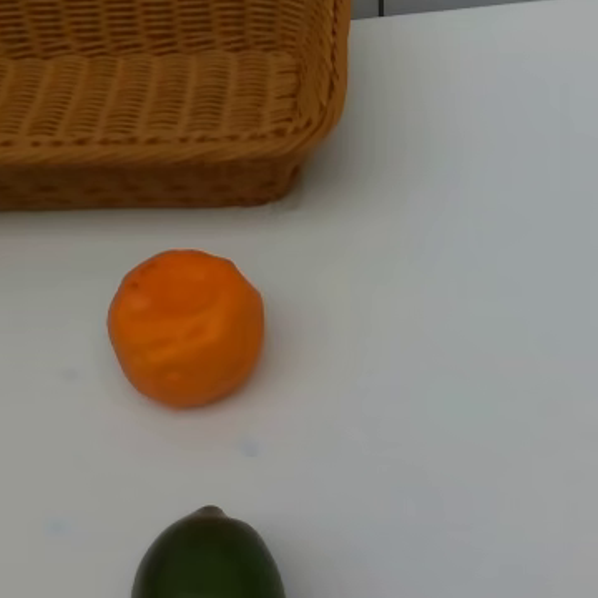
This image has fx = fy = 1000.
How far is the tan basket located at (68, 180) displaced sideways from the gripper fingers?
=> 0.116 m to the left.
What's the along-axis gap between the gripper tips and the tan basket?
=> 0.415 m.
